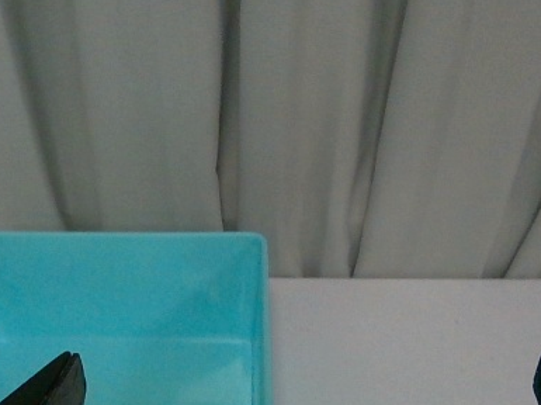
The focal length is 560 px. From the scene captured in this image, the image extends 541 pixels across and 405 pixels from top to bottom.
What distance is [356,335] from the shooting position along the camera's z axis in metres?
0.485

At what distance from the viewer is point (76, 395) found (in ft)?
0.314

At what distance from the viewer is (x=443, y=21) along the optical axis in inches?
15.07

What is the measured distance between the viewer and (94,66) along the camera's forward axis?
400 millimetres

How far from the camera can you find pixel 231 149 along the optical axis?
429 mm

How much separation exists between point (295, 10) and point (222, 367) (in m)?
0.267

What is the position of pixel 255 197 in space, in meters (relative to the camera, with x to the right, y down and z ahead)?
(-0.013, -0.003, 0.441)

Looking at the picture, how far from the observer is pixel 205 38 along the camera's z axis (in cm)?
37.9

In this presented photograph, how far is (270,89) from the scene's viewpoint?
398mm

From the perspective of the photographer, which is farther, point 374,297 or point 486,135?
point 374,297

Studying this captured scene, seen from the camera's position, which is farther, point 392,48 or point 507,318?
point 507,318

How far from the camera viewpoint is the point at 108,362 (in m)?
0.432

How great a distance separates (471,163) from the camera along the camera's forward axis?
1.438ft

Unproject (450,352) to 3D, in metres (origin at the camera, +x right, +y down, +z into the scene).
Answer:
(0.151, 0.126, 0.470)

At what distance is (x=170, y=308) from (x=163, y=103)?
158 millimetres

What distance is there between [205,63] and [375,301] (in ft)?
0.891

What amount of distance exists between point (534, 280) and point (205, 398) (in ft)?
1.098

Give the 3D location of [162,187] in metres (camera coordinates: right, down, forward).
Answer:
(-0.087, -0.011, 0.448)

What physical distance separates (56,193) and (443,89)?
0.312m

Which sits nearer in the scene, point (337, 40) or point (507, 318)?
point (337, 40)

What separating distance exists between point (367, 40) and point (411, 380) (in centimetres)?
26.0
